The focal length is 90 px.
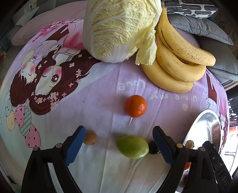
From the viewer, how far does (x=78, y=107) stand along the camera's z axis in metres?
0.154

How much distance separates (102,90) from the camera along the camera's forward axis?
16.5 centimetres

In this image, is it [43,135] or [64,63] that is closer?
[43,135]

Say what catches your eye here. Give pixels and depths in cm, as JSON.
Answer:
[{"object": "green fruit", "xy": [132, 146], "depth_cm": 12.3}, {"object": "pink printed cloth", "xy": [104, 115], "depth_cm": 15.5}]

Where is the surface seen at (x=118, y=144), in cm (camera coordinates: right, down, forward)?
(0.0, 6.6, 12.9)

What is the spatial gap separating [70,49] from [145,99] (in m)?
0.224

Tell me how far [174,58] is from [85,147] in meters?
0.225

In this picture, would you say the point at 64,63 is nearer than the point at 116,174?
No

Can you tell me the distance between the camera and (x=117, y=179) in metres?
0.125

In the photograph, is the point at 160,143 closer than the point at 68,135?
Yes

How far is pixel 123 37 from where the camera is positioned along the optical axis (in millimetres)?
93

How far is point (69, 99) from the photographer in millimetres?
157

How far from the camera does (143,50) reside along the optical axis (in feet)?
0.323

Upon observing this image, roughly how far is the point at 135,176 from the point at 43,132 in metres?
0.204

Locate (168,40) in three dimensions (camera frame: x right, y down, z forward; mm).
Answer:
(78, -98, 103)

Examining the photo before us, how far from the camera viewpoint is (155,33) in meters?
0.118

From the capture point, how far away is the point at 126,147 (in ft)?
0.407
